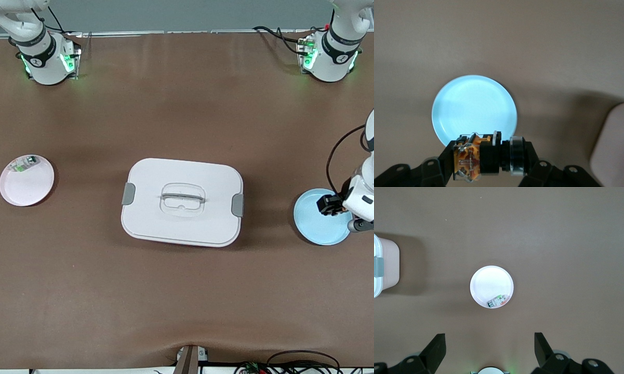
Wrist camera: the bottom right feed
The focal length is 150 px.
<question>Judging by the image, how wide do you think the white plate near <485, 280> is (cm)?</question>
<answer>18.6 centimetres.</answer>
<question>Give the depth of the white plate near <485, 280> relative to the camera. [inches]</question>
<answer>25.6 inches.</answer>
